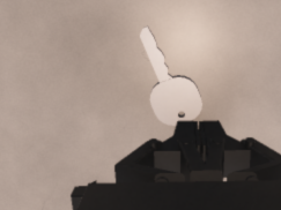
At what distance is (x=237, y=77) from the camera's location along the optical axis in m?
0.156

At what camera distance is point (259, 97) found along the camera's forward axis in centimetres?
15.9

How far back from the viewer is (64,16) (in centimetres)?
15.5

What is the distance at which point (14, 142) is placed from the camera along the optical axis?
189 mm

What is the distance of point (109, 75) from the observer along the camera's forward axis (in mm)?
165

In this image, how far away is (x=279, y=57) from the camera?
0.148m

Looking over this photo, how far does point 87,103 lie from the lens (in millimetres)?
173
